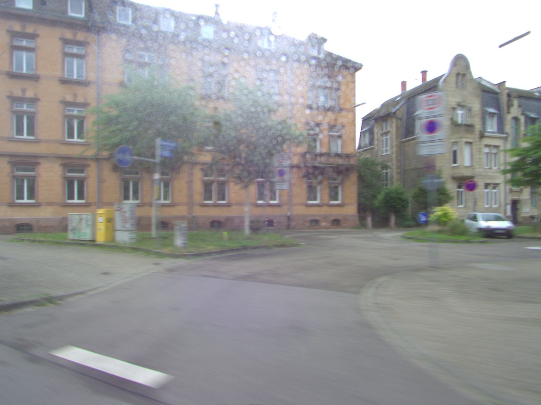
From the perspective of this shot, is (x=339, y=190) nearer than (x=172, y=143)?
No

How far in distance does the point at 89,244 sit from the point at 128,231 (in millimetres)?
1579

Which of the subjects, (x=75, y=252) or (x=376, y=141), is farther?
(x=376, y=141)

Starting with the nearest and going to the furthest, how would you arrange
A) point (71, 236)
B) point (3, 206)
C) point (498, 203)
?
point (71, 236) < point (3, 206) < point (498, 203)

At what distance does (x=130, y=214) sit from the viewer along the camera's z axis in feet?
38.9

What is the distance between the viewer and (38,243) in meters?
12.4

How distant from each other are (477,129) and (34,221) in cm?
3717

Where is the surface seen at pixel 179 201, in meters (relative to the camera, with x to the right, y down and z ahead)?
(-6.21, -0.09, 22.32)

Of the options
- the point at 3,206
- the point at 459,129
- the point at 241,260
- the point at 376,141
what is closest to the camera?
the point at 241,260

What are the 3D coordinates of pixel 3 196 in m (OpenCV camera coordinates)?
(-15.66, -0.33, 18.77)

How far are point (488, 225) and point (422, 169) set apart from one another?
1479 cm

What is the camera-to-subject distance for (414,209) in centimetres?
3395

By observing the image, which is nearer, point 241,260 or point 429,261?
point 241,260

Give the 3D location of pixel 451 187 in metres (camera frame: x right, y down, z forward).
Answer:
(16.62, -1.30, 31.42)

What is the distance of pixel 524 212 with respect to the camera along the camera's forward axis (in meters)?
34.7

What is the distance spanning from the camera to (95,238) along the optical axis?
12.8 metres

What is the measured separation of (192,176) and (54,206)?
859 cm

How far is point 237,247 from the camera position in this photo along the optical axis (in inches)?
465

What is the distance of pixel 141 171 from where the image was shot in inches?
849

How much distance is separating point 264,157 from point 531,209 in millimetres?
34339

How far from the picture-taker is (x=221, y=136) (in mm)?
13568

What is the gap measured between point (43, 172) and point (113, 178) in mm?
3972

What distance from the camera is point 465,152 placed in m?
31.3
